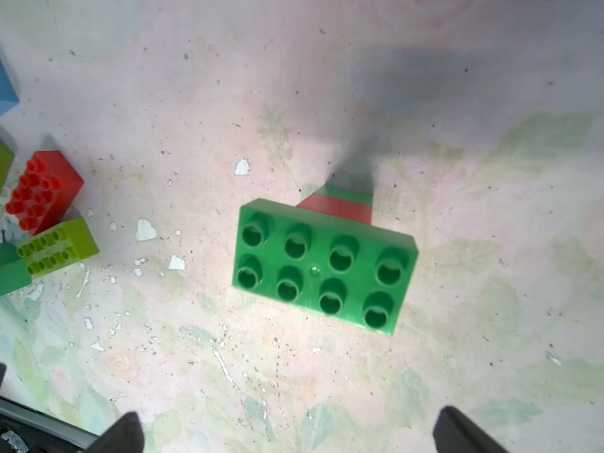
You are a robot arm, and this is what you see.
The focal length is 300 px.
I need to know if the half-built spoon seen at x=324, y=261 is closer than 50 millimetres to the camera.
No.
Which one is deeper in the image, pixel x=376, y=344 or pixel x=67, y=286?
pixel x=67, y=286
I'd like the distance from the camera to pixel x=34, y=310. Answer in millimetres. Number only.
293
Please determine how far apart the half-built spoon seen at x=324, y=261 and pixel x=376, y=344 are. Answer in millimetres. Number only.
138
How far into the scene is pixel x=46, y=107, counting from the camera in millimetres? Number only.
232
What's the z-distance of pixel x=203, y=43 from the camera in millimetres? Number only.
194
